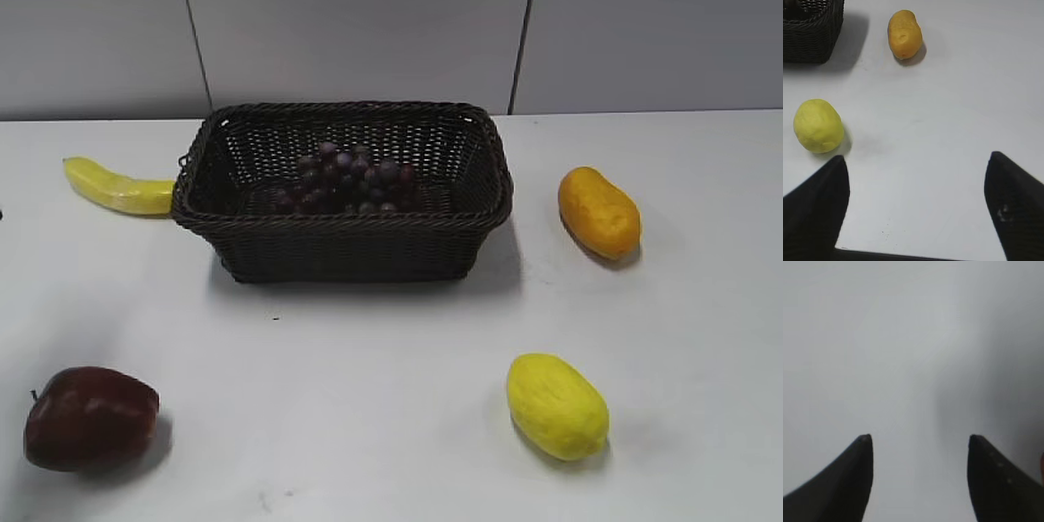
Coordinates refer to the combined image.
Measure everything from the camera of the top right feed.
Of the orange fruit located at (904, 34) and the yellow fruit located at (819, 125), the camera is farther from the orange fruit.
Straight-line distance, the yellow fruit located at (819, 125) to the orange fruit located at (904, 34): 9 inches.
